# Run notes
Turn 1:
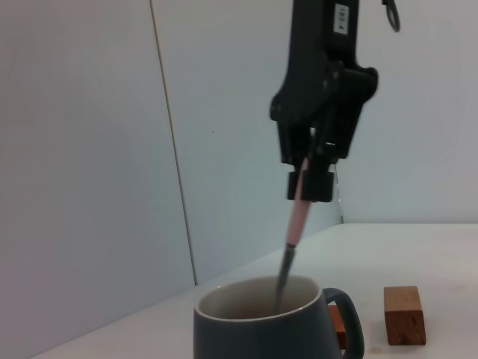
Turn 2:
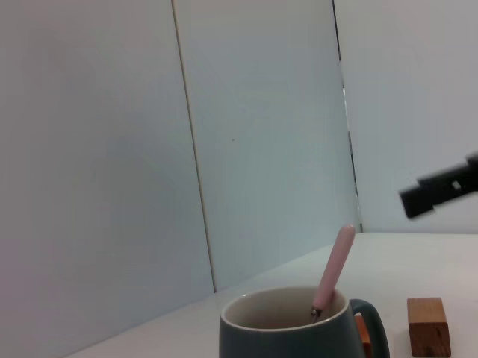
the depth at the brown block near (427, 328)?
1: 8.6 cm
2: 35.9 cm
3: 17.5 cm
2
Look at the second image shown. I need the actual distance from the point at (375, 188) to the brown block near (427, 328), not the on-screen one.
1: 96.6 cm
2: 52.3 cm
2
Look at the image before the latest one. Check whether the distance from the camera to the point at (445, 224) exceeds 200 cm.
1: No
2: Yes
1
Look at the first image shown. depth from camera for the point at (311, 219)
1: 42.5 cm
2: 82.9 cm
2
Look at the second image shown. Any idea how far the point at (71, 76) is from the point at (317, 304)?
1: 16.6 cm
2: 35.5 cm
2
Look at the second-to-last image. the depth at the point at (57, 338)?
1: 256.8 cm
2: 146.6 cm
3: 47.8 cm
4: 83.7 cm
3
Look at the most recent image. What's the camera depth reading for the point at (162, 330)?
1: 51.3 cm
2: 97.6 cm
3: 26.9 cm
1
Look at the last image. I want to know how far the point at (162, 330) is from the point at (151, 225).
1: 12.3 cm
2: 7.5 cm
1
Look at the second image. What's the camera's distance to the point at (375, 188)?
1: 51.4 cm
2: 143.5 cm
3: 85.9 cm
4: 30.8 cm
3
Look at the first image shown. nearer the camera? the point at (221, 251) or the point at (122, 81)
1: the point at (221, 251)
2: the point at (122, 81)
2
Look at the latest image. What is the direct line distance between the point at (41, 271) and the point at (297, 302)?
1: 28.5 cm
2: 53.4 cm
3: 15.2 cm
1
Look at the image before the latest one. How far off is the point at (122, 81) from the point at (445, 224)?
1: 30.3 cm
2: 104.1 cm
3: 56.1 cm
3
